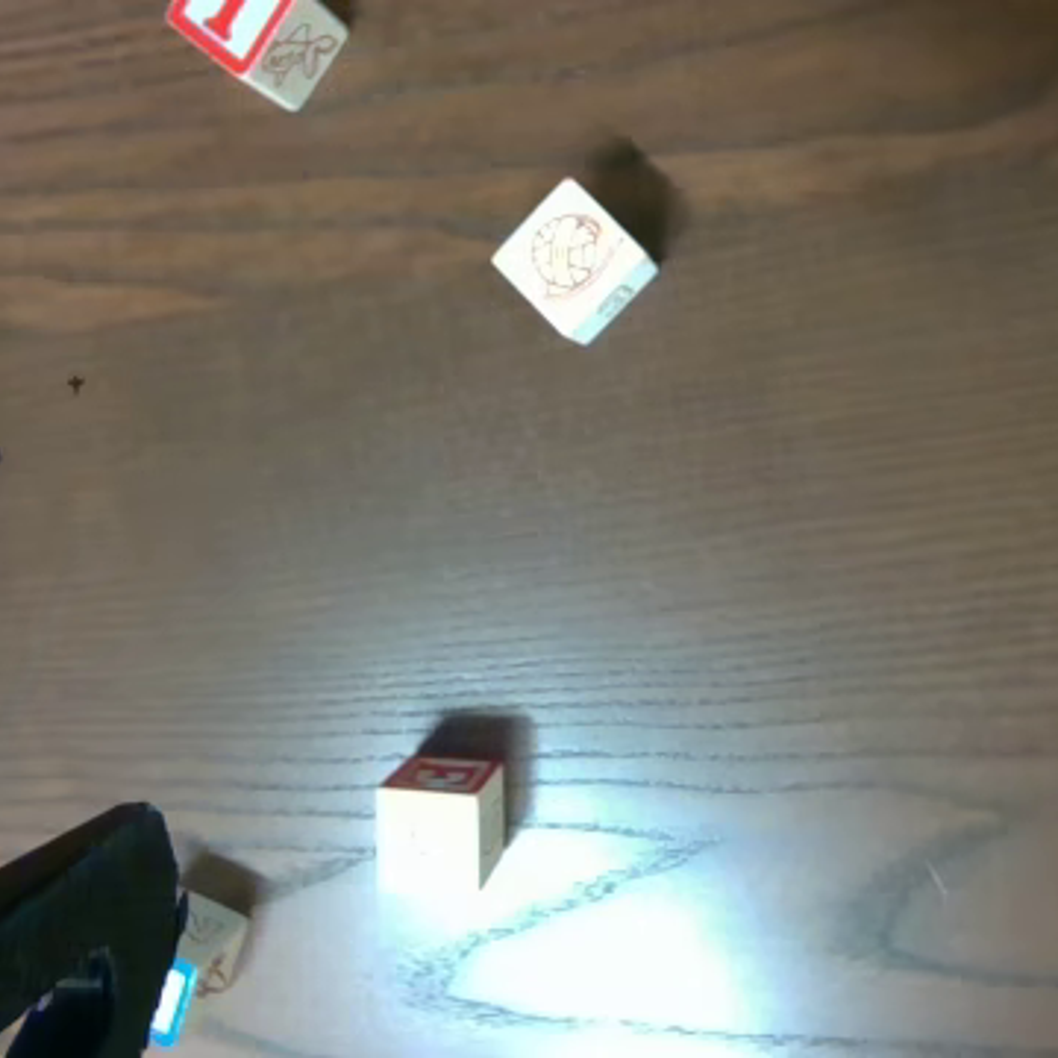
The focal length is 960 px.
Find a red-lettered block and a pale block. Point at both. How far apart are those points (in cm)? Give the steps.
Red-lettered block: pixel (268, 42), depth ≈ 25.8 cm
Pale block: pixel (577, 265), depth ≈ 24.8 cm
Gap in the image plane ≈ 10.6 cm
Depth gap = 25.8 − 24.8 = 1.0 cm
Distance = √(gap in the image plane² + depth gap²) = √(10.6² + 1.0²) = 10.6 cm
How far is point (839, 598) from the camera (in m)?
0.274
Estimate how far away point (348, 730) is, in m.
0.302
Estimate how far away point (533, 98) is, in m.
0.276
